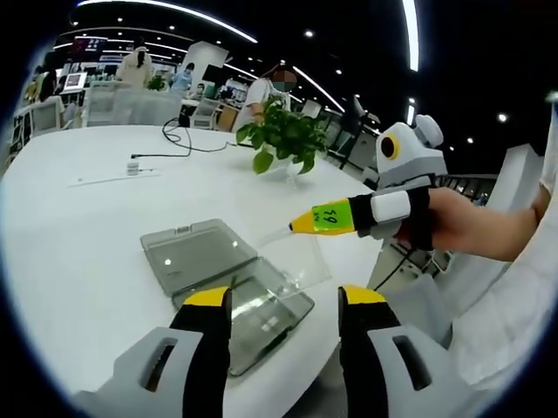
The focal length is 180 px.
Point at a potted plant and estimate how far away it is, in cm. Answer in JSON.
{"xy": [288, 134], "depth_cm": 60.9}
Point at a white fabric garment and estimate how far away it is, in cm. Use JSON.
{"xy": [262, 89], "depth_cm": 122.9}
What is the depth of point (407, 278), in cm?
187.4
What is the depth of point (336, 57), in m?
3.04
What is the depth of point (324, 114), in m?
4.97
